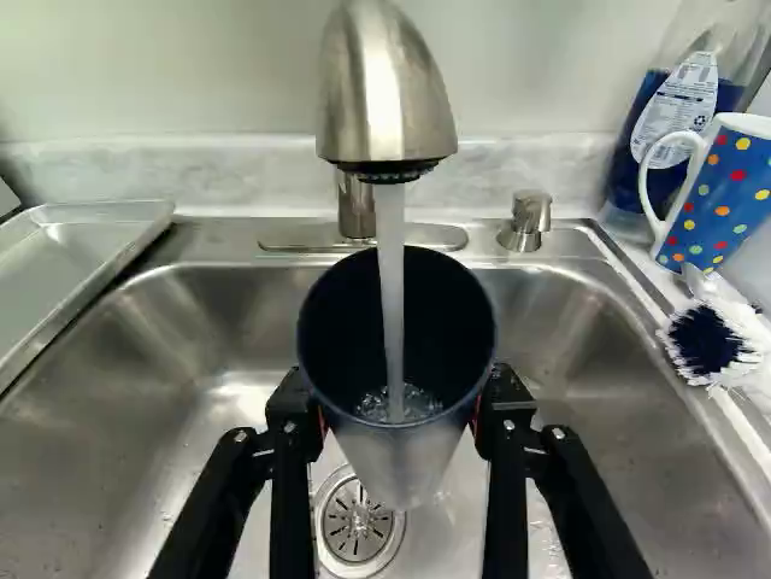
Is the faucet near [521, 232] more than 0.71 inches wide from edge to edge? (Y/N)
Y
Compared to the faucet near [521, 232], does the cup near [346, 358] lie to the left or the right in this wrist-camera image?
left
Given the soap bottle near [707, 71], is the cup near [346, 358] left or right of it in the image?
left
